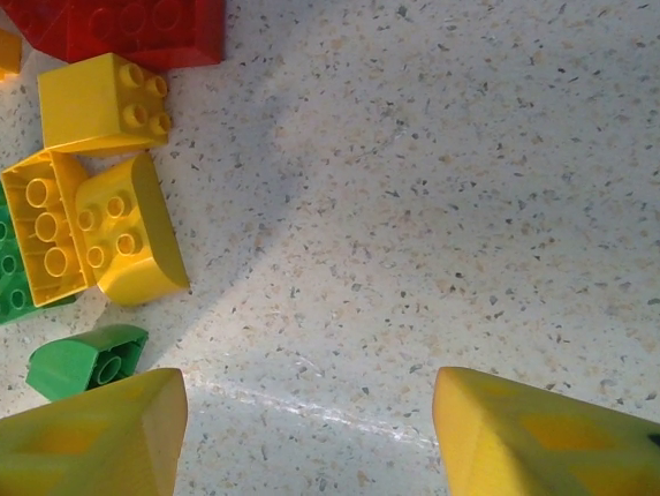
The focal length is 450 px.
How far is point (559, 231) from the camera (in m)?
0.153
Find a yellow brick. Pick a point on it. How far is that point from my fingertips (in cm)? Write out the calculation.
Where the fingertips would meet: pixel (309, 391), depth: about 9.3 cm
Yellow brick: pixel (101, 103), depth: about 17.3 cm
Forward = object depth - fingertip depth = 17.3 - 9.3 = 8.0 cm
Right of the fingertips: about -7.9 cm
Down from the fingertips: about -8.1 cm
Total distance = sqrt(forward^2 + right^2 + down^2) = sqrt(8.0^2 + (-7.9)^2 + (-8.1)^2) = 13.9 cm
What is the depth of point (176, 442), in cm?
8.8
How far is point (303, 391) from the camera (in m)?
0.181
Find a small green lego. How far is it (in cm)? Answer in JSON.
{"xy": [76, 363], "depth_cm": 17.7}
